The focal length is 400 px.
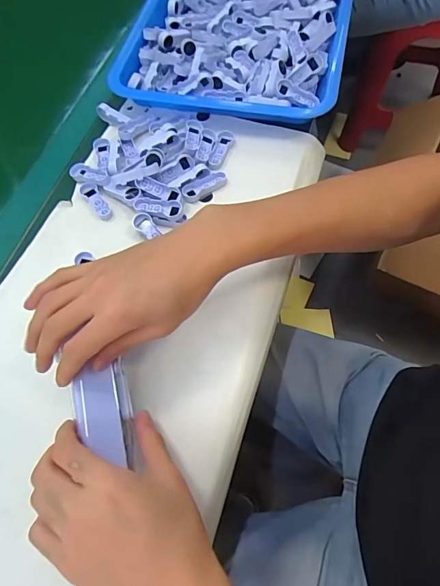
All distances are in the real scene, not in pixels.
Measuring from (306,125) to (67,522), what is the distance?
42.9 cm

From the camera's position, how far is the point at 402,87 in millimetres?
1555

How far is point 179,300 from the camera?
0.28m

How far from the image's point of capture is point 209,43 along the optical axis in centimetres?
49.7

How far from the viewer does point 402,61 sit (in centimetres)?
134.3

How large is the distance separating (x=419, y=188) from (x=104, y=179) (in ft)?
0.98

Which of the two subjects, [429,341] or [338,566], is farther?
[429,341]

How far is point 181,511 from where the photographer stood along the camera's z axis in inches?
9.72

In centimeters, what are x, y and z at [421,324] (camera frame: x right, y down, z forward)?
(53.3, 8.4, 105.2)

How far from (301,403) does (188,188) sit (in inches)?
11.91

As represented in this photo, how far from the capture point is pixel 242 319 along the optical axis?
359 mm

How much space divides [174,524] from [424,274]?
2.382 ft

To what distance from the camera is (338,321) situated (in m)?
1.11

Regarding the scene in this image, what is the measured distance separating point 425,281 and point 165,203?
62.5cm

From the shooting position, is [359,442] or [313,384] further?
[313,384]

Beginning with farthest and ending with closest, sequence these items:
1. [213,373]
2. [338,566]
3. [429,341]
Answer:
[429,341], [338,566], [213,373]

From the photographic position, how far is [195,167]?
1.355 feet

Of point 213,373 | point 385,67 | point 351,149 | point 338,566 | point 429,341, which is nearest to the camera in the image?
point 213,373

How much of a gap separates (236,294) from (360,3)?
3.064 ft

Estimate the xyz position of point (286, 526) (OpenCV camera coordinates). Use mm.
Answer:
(78, 274, 468)

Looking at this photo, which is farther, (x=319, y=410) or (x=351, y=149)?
(x=351, y=149)

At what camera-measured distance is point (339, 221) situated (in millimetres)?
312

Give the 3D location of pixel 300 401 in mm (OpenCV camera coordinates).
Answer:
(104, 140, 513)
